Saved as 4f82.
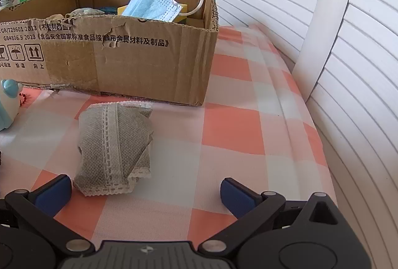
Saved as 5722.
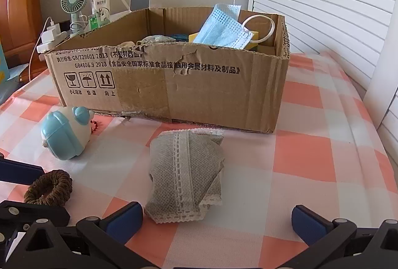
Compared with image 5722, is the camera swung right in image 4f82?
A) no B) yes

B) yes

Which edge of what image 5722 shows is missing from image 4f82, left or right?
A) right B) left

B) left

